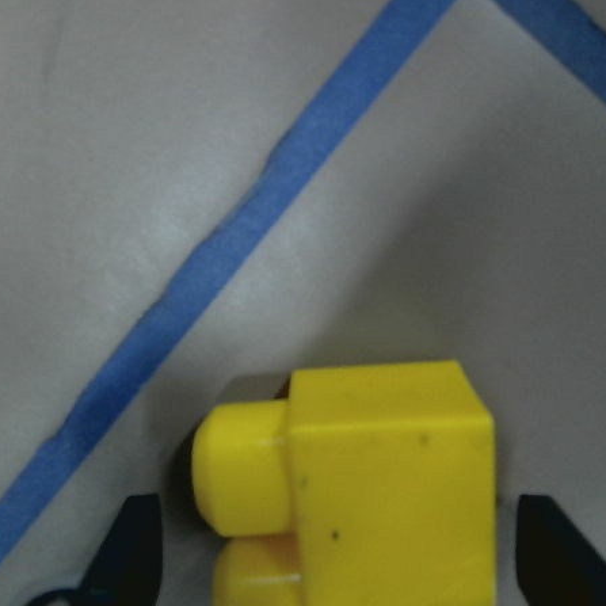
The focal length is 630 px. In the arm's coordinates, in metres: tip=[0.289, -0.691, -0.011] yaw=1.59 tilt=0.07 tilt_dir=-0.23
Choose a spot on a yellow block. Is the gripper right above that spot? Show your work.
Yellow block: at (370, 464)
Where the gripper would land: (343, 508)
Error right in the image ≈ 0.003 m
Error up in the image ≈ 0.032 m
Image right, in the arm's axes = (cos(yaw), sin(yaw)) = (cos(1.59), sin(1.59)) = (-0.019, 1.000)
Image up, in the arm's axes = (-sin(yaw), cos(yaw)) = (-1.000, -0.019)
Move = error right × image right + error up × image up = 0.003 × (-0.019, 1.000) + 0.032 × (-1.000, -0.019) = (-0.032, 0.002) m
Goal = tip + move = (0.289, -0.691) + (-0.032, 0.002) = (0.257, -0.689) m
Length of the move = √((-0.032)² + 0.002²) = 0.032 m
Lined up (within 0.02 m)? 0.032 ≥ 0.02, so no
